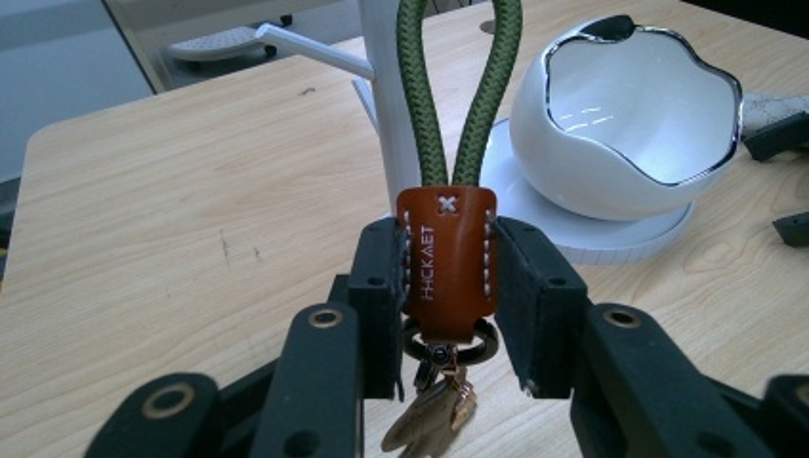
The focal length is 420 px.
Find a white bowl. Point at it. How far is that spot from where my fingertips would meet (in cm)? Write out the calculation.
Where the fingertips would meet: pixel (440, 256), depth ≈ 11.4 cm
White bowl: pixel (628, 109), depth ≈ 29.7 cm
Ahead = object depth - fingertip depth = 29.7 - 11.4 = 18.3 cm
Right of the fingertips ≈ 15.2 cm
Down from the fingertips ≈ -9.4 cm
Distance = sqrt(ahead^2 + right^2 + down^2) = sqrt(18.3^2 + 15.2^2 + (-9.4)^2) = 25.6 cm
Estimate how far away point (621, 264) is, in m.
0.273
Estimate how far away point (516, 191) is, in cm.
30.7
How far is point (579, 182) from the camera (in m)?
0.237
